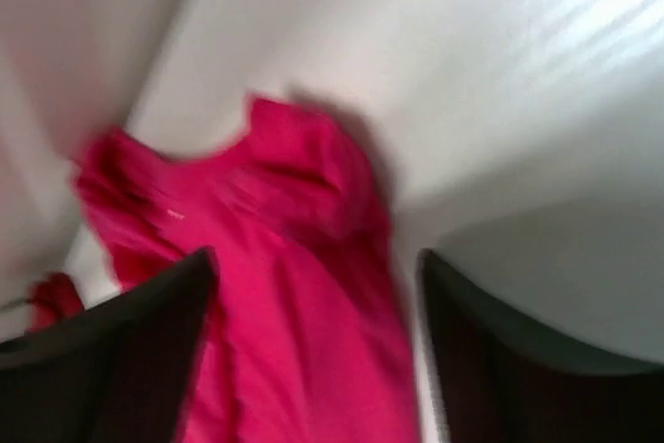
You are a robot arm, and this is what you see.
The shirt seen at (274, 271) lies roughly 3.9 centimeters from the fingertips.
